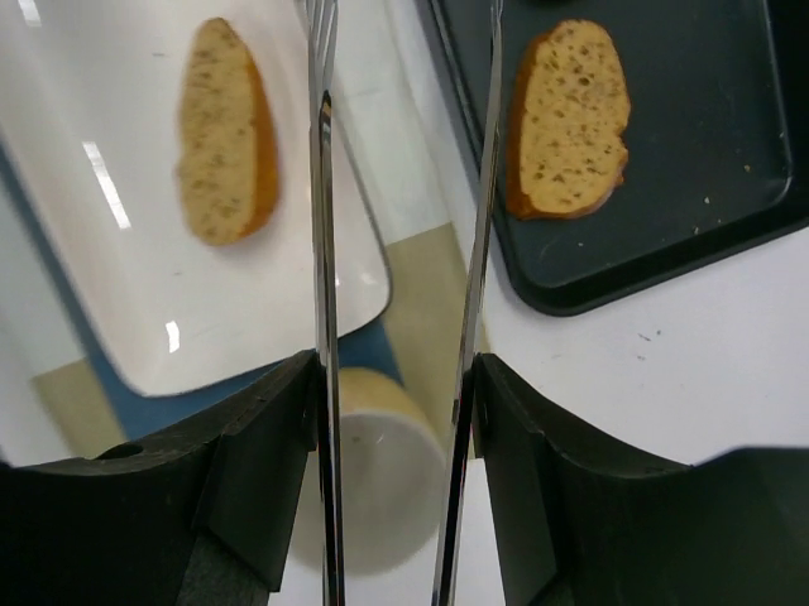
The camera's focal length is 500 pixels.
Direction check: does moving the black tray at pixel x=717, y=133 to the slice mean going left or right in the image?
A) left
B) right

A

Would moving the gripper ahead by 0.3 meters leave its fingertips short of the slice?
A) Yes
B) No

B

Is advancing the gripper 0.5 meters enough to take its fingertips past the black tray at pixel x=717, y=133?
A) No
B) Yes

B

